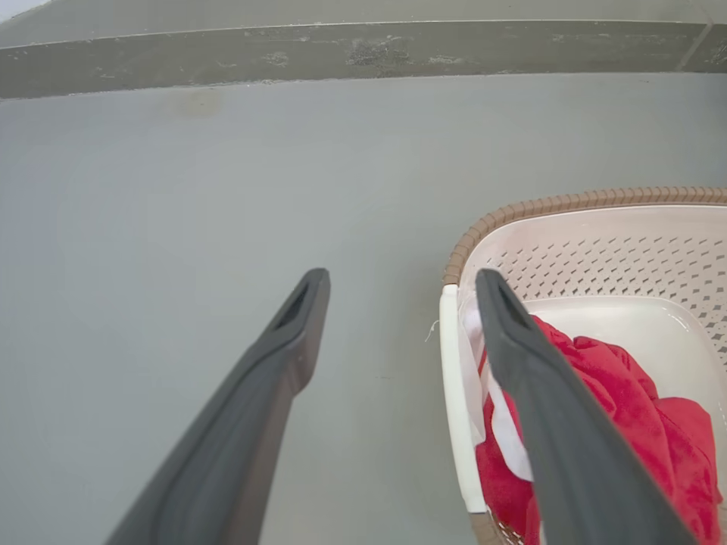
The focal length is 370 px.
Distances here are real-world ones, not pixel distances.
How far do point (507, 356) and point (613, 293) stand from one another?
1.025 ft

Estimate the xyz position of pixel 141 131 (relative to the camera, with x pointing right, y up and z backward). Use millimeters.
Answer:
(-293, 187, -497)

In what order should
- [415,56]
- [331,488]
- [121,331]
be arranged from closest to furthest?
[331,488] < [121,331] < [415,56]

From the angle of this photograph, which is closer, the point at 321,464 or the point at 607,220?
the point at 607,220

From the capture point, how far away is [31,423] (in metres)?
0.35

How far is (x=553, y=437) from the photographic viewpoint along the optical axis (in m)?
0.07

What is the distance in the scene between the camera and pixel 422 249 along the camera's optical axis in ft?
1.29

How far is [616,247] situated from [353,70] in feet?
1.31

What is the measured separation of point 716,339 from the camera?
0.29m

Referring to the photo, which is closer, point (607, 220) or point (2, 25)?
point (607, 220)

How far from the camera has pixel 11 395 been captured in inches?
14.31

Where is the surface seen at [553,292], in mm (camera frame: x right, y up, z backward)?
(169, -18, -319)

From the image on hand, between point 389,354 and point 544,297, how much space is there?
15.1 cm

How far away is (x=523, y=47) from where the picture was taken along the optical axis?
46.0 centimetres

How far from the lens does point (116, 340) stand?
37.9cm

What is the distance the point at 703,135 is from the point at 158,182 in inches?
27.07

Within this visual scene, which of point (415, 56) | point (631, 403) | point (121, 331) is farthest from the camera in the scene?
point (415, 56)

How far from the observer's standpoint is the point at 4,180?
1.575ft

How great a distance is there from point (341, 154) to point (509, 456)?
366 millimetres

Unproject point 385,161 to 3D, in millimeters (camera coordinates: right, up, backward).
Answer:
(27, 135, -446)

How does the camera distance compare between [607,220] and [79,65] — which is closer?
[607,220]

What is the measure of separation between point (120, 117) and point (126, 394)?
37.7 centimetres

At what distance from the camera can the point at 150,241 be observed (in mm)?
424
